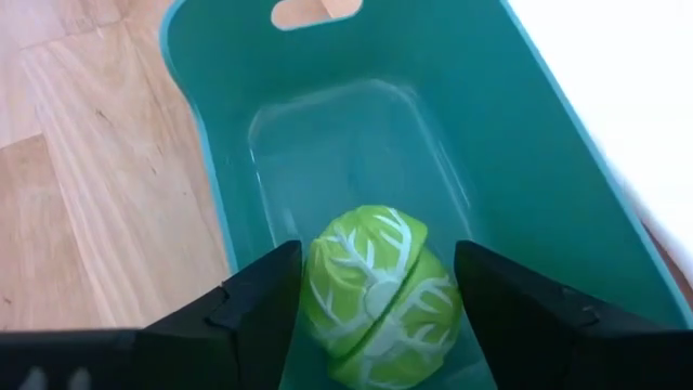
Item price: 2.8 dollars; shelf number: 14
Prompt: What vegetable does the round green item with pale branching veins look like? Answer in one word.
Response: Cabbage

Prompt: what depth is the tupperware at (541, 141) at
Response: 4.2 inches

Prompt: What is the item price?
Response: The item price is 2.8 dollars.

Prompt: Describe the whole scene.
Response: Two black gripper fingers are on either side of a toy cabbage, over a teal container with a handle hole. The container sits on a light wood-look surface. There is a bright white area at the upper right.

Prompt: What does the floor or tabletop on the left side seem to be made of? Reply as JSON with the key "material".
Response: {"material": "wood"}

